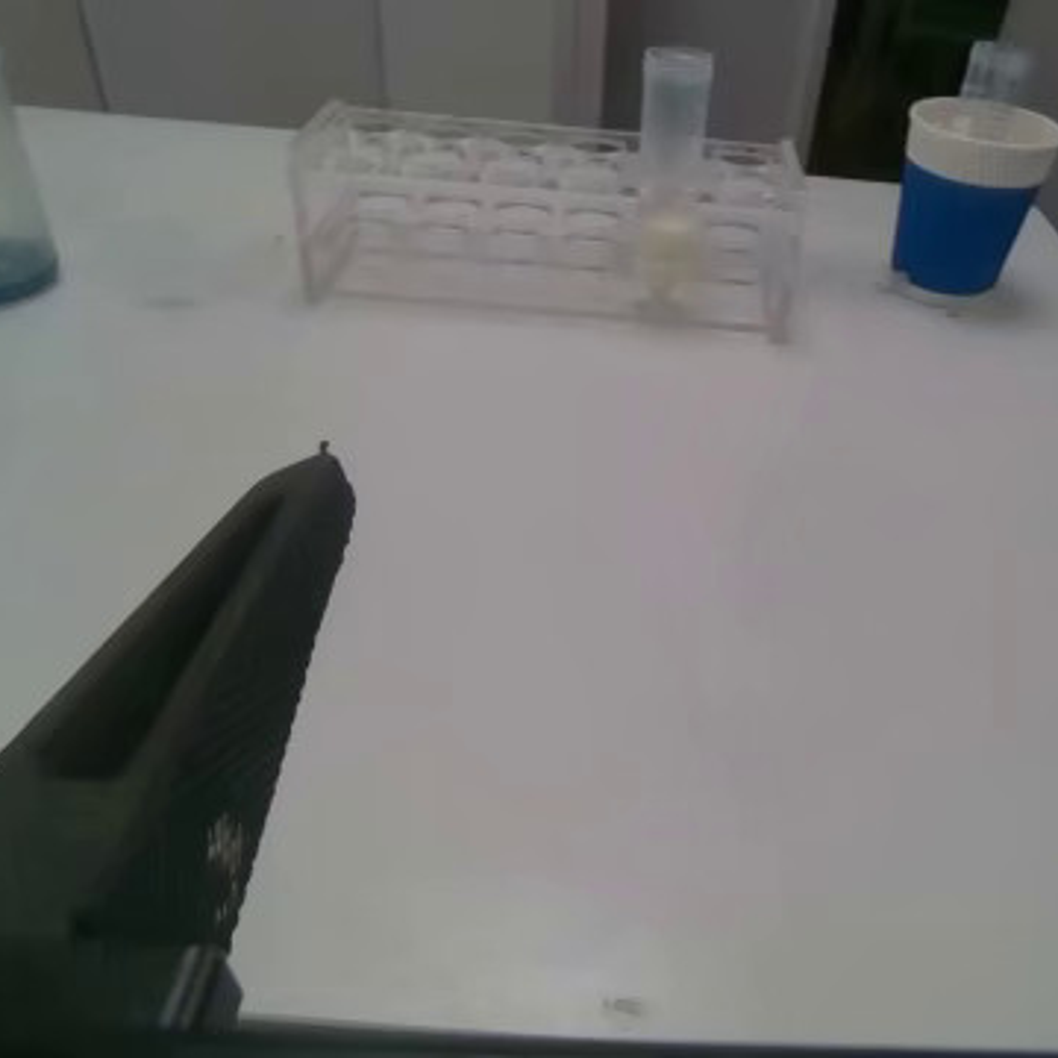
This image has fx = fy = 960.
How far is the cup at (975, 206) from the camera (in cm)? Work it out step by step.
True size ~ 9.7 cm
Endpoints: (962, 293), (992, 102)
Apparent size = sqrt((992 - 962)**2 + (293 - 102)**2) = 193 px
Depth = focal length * true size / apparent size = 960 * 9.7 / 193 = 48.2 cm
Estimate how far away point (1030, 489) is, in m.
0.394
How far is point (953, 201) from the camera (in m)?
0.474
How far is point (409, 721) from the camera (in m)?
0.280
